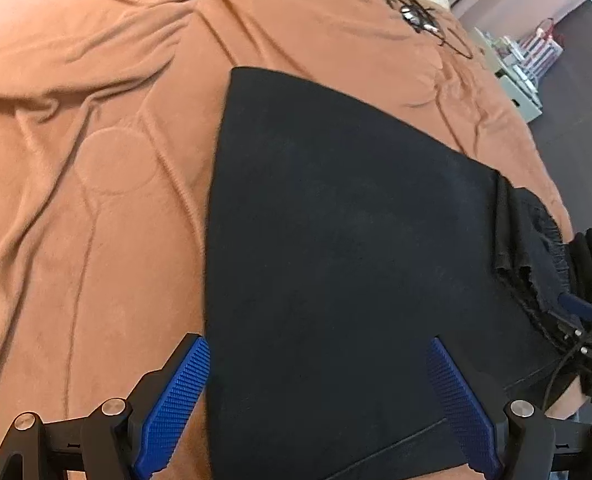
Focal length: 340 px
Where along the depth axis is the surface at column 113, row 294, counting from the camera? Report lengths in inches. No need to be exact. -> 6 inches.
If I drew a straight line from the surface at column 482, row 258 to the rust-coloured bedspread at column 35, row 150, how long would it be? Report lengths in inches. No need to be exact. -> 14 inches.
Quick one: depth of the rust-coloured bedspread at column 35, row 150? Report lengths in inches. No need to be exact. -> 6 inches.
Can you tell how far the surface at column 57, row 286 is from the camera? Report lengths in inches. No need to be exact. -> 6 inches.
What's the spatial distance between the surface at column 474, row 70 and the surface at column 113, row 294? Report lengths in inches. No need to be exact. -> 31 inches.
Could you check if the surface at column 305, row 279 is closer to the camera than 3 inches? -> No.
Let me know the depth of the surface at column 199, row 14. Report lengths in inches. No need to be exact. -> 11 inches.
what is distance between the surface at column 199, row 14 and the surface at column 305, row 279
Report lengths in inches. No need to be exact. -> 11 inches.
